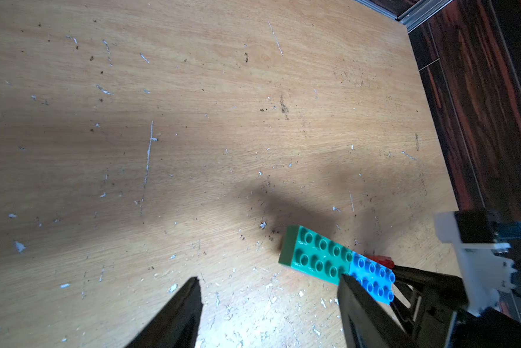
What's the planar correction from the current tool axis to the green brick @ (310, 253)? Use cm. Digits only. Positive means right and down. (3.6, 4.1)
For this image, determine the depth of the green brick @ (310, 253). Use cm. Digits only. 16.4
